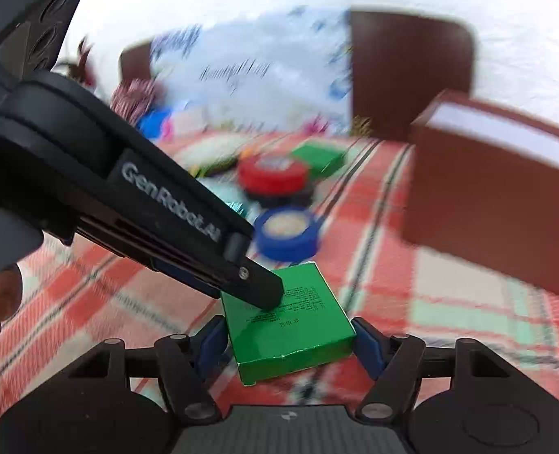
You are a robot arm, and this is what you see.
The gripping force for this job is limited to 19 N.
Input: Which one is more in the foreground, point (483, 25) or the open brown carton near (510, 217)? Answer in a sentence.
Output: The open brown carton near (510, 217) is closer.
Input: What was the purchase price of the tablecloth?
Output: The photo cannot show this.
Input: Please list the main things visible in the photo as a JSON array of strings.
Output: ["black gripper", "green object", "round blue object", "round red object", "brown box", "checked tablecloth", "chair"]
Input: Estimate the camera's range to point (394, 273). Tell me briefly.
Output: Depth: 207 mm.
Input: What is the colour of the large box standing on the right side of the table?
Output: The large box is brown.
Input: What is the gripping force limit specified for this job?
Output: The gripping force limit is 19 N.
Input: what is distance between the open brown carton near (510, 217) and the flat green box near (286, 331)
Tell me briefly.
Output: Straight line: 174 mm.
